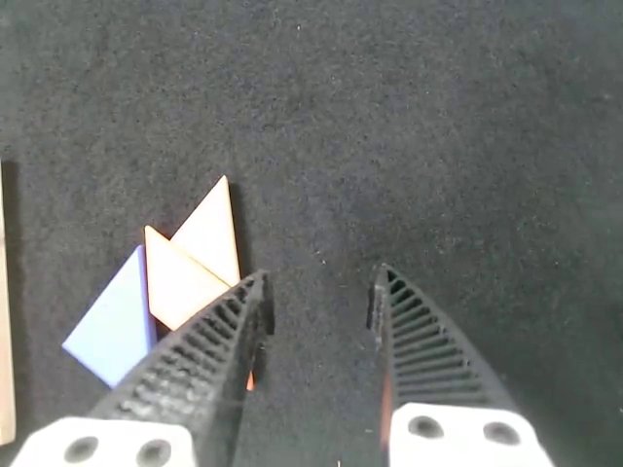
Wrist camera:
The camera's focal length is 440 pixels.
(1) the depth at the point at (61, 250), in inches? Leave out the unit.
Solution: 7.3
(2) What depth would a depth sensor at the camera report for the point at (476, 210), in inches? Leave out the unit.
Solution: 7.1
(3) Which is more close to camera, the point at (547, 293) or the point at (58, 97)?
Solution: point at (547, 293)
